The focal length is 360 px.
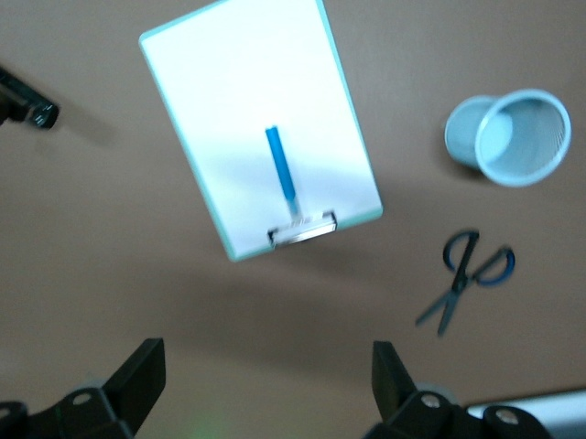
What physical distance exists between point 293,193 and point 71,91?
31.4 centimetres

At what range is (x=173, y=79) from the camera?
1.440 feet

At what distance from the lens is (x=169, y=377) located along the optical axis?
569 mm

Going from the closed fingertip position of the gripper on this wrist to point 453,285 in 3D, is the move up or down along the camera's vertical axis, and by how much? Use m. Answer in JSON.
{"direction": "down", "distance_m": 0.031}

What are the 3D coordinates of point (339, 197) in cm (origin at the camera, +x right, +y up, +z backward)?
(5.8, 3.2, -46.8)

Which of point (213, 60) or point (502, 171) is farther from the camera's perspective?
point (213, 60)

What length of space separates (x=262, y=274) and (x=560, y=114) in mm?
390

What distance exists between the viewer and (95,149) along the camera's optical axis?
47.1 centimetres

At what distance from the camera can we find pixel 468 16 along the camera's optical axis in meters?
0.401

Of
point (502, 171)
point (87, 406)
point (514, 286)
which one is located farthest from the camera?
point (514, 286)

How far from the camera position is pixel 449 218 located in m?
0.468

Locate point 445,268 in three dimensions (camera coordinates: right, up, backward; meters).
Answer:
(0.208, -0.066, -0.488)

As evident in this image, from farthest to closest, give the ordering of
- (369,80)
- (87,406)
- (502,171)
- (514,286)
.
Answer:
(514,286), (369,80), (502,171), (87,406)

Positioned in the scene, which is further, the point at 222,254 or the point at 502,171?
the point at 222,254

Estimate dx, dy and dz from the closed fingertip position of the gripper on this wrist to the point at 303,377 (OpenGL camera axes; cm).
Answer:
(2.4, -18.5, -38.9)

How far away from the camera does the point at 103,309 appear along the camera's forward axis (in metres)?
0.541

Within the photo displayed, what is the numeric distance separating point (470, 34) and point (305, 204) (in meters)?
0.279

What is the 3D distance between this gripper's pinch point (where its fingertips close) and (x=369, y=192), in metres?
0.333

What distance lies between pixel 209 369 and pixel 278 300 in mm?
169

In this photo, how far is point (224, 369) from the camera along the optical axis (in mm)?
558

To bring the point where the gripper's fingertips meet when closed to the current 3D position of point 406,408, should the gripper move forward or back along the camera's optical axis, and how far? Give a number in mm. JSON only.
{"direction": "back", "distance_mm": 60}

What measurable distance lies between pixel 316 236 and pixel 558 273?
1.101 feet

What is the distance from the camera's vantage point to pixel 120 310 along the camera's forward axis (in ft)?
1.768

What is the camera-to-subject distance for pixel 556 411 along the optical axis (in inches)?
20.31

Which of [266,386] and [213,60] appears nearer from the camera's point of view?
[213,60]

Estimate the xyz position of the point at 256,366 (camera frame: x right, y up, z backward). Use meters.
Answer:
(-0.060, -0.228, -0.553)

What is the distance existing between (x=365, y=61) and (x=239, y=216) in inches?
9.91
